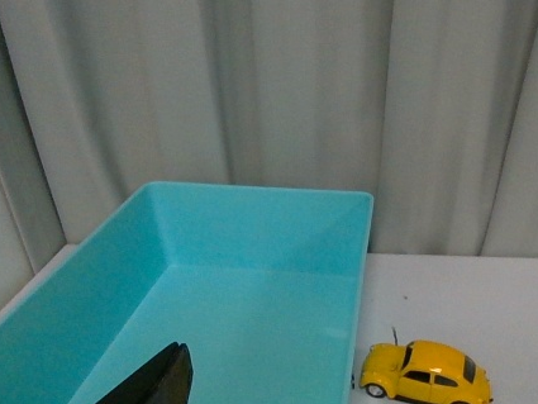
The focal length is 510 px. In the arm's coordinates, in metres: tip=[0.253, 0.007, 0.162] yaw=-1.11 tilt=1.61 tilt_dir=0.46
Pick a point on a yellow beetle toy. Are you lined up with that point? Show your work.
Yellow beetle toy: pixel (427, 376)
Going straight down, the gripper lands: below the image
Error right in the image ≈ 0.066 m
Error up in the image ≈ 0.221 m
Image right, in the arm's axes = (cos(yaw), sin(yaw)) = (cos(-1.11), sin(-1.11)) = (0.445, -0.896)
Image up, in the arm's axes = (-sin(yaw), cos(yaw)) = (0.896, 0.445)
Move = error right · image right + error up · image up = 0.066 · (0.445, -0.896) + 0.221 · (0.896, 0.445) = (0.227, 0.039) m
Goal = tip + move = (0.253, 0.007) + (0.227, 0.039) = (0.480, 0.046) m
Distance to move = √(0.227² + 0.039²) = 0.230 m
Lined up (within 0.02 m)? 0.230 ≥ 0.02, so no
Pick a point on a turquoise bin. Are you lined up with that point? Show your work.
Turquoise bin: pixel (315, 239)
Going straight down, the gripper lands: below the image
Error right in the image ≈ -0.027 m
Error up in the image ≈ 0.397 m
Image right, in the arm's axes = (cos(yaw), sin(yaw)) = (cos(-1.11), sin(-1.11)) = (0.445, -0.896)
Image up, in the arm's axes = (-sin(yaw), cos(yaw)) = (0.896, 0.445)
Move = error right · image right + error up · image up = -0.027 · (0.445, -0.896) + 0.397 · (0.896, 0.445) = (0.344, 0.201) m
Goal = tip + move = (0.253, 0.007) + (0.344, 0.201) = (0.597, 0.208) m
Distance to move = √(0.344² + 0.201²) = 0.398 m
Lined up (within 0.02 m)? 0.398 ≥ 0.02, so no
